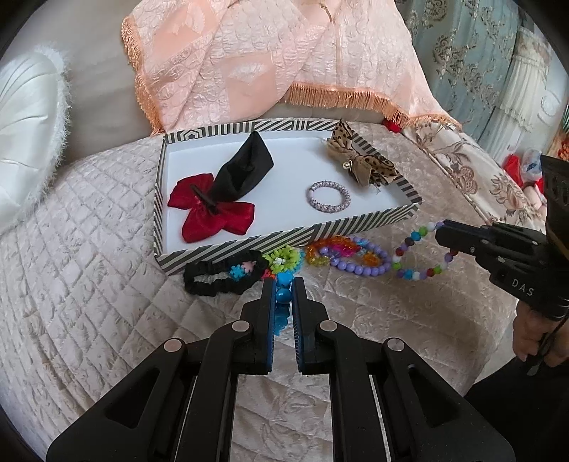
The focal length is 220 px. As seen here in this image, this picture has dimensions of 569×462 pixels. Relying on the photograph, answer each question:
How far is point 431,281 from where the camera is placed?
216 mm

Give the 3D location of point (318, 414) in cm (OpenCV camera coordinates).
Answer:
(2.9, 14.0, 12.4)

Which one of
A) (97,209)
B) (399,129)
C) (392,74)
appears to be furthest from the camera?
(399,129)

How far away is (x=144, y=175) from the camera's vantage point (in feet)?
0.889

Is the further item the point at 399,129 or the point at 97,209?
the point at 399,129

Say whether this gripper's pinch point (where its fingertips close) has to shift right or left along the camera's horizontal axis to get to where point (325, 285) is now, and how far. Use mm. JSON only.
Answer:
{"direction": "right", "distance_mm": 42}

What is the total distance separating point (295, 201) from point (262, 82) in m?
0.269

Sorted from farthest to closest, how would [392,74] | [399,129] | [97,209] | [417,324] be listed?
[399,129], [392,74], [97,209], [417,324]

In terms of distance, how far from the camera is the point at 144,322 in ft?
0.505

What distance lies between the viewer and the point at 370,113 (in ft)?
1.709

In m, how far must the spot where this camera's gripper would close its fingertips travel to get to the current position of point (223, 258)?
0.079

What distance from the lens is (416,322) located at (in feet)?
0.591

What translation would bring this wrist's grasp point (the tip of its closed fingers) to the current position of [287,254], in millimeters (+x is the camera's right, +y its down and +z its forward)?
(6, -15, 72)

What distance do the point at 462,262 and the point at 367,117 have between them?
0.474 meters

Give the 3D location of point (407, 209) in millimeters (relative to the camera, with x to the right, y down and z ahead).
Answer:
(163, -31, 251)

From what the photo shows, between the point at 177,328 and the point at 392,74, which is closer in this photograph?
the point at 177,328

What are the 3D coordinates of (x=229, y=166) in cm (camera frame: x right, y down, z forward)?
(-5.4, -7.0, 21.6)

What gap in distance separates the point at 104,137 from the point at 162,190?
0.312 m

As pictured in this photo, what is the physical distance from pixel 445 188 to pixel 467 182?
16.8 cm

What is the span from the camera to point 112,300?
0.522ft

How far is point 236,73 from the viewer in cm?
33.0

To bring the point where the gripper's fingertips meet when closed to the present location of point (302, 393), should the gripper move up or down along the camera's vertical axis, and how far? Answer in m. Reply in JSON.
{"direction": "down", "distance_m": 0.089}

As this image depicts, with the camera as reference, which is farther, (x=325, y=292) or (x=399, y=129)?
(x=399, y=129)

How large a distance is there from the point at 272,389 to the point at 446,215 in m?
0.373

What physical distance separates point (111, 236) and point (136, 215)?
0.137 ft

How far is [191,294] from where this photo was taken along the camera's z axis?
0.588 ft

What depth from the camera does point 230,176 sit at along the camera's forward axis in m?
0.214
